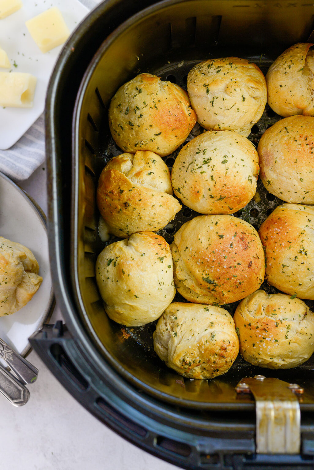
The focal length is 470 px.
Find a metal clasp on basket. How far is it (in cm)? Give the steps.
Position in the image: (275, 414)
Opposite edges: (262, 375), (286, 452)
Size in the image = sqrt((286 - 262)^2 + (452 - 375)^2) = 81 px
Actual size: about 4.4 cm
Depth = focal length * actual size / size in the image = 470 * 4.4 / 81 = 25.5 cm
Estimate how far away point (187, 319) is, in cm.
31.4
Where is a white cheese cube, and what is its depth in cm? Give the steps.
Position in the image: (48, 29)
Opposite edges: (45, 51), (51, 8)
Size in the image = sqrt((51 - 45)^2 + (51 - 8)^2) = 43 px
Actual size: about 3.3 cm
Depth = focal length * actual size / size in the image = 470 * 3.3 / 43 = 36.1 cm
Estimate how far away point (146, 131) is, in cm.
31.4
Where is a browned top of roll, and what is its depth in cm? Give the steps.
Position in the image: (217, 259)
Opposite edges: (173, 259), (264, 260)
Size in the image = sqrt((264 - 173)^2 + (260 - 259)^2) = 91 px
Actual size: about 6.0 cm
Depth = focal length * actual size / size in the image = 470 * 6.0 / 91 = 31.0 cm
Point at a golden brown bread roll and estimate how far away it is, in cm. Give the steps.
Position in the image: (136, 278)
Opposite edges: (129, 326), (142, 232)
Size in the image = sqrt((142 - 129)^2 + (326 - 232)^2) = 95 px
Actual size: about 6.2 cm
Depth = focal length * actual size / size in the image = 470 * 6.2 / 95 = 30.7 cm
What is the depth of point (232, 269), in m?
0.306
